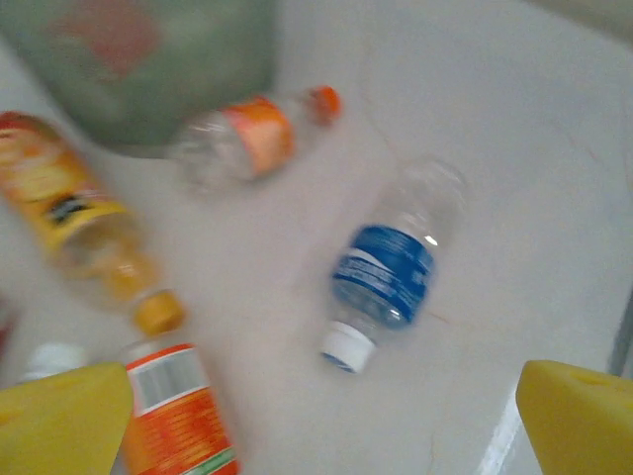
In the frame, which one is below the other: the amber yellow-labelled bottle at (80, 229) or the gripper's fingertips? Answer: The gripper's fingertips appear below the amber yellow-labelled bottle at (80, 229) in the frame.
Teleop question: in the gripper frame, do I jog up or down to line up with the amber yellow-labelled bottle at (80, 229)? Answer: Go down.
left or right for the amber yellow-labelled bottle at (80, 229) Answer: Should be left.
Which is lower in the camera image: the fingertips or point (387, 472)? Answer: In the camera image, point (387, 472) appears lower than the fingertips.
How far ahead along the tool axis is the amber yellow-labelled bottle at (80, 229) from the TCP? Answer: That'd be 150 mm.
